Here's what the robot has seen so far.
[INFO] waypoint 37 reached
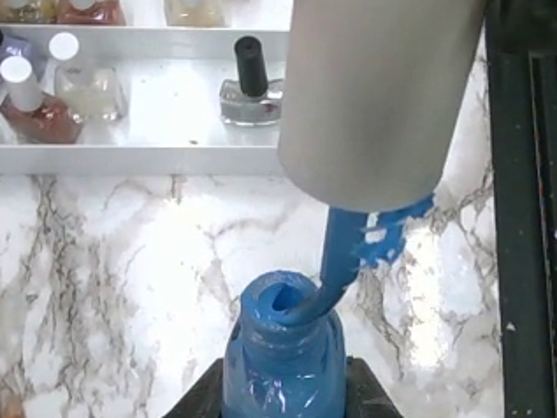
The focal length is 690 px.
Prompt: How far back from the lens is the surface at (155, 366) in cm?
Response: I'd estimate 38.6 cm.

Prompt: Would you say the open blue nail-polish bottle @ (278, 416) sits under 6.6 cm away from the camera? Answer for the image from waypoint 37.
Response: no

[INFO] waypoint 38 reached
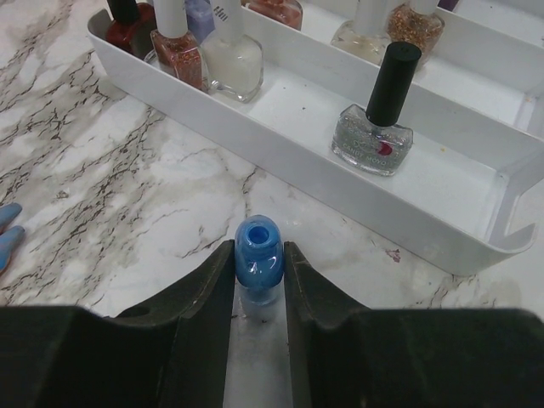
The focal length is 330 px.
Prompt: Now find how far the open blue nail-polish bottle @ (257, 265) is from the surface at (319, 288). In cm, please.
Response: approx 3.9 cm

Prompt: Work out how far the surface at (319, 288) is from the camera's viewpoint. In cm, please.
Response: Maybe 9.2 cm.

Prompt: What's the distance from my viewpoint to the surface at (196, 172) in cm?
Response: It's about 19.3 cm away.

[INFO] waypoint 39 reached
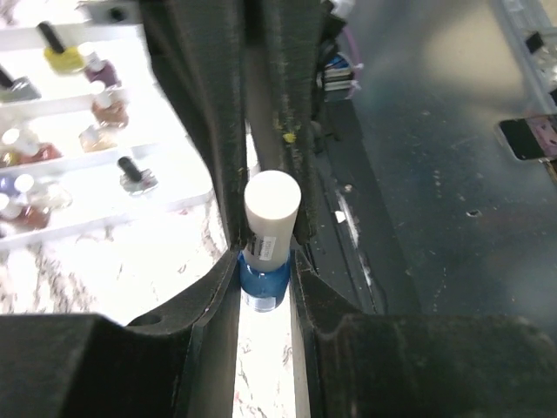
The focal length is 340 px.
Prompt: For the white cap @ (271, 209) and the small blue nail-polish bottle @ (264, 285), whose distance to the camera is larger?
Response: Probably the small blue nail-polish bottle.

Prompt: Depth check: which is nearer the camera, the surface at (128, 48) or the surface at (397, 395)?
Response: The surface at (397, 395), by the look of it.

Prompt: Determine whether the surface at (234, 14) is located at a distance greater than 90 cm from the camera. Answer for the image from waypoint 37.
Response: no

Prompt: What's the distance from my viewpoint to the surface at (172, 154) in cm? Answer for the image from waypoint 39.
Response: The surface at (172, 154) sits about 43.9 cm away.

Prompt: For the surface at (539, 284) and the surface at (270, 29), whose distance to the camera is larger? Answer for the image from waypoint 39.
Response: I think the surface at (539, 284).

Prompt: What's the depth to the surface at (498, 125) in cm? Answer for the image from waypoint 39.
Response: Roughly 55.8 cm from the viewpoint.

